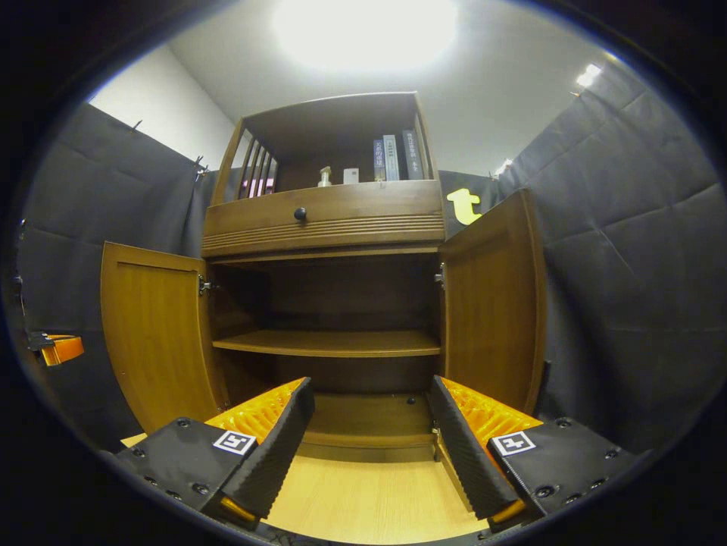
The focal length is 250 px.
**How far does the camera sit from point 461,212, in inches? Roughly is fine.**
approx. 50 in

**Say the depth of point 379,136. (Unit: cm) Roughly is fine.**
approx. 70 cm

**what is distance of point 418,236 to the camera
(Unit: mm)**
approx. 433 mm

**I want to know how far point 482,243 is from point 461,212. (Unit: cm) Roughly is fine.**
approx. 114 cm

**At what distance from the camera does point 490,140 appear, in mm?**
approx. 1316 mm

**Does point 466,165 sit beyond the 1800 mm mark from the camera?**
nope

